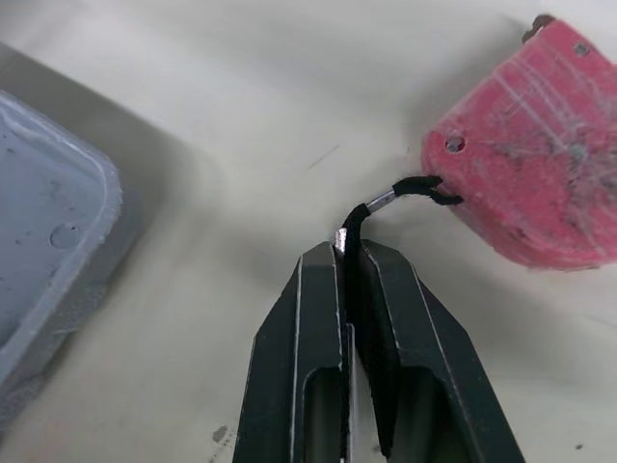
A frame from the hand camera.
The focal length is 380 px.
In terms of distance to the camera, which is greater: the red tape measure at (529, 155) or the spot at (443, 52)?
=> The spot at (443, 52) is further.
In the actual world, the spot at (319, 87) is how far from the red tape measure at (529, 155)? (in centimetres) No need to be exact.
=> Close to 6 centimetres.
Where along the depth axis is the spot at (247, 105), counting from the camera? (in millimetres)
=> Maybe 113 millimetres.
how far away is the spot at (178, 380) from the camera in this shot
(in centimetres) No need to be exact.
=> The camera is 9 centimetres from the spot at (178, 380).
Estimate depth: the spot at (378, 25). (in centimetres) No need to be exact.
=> I'd estimate 12 centimetres.
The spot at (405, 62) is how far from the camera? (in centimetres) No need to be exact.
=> 12 centimetres from the camera.
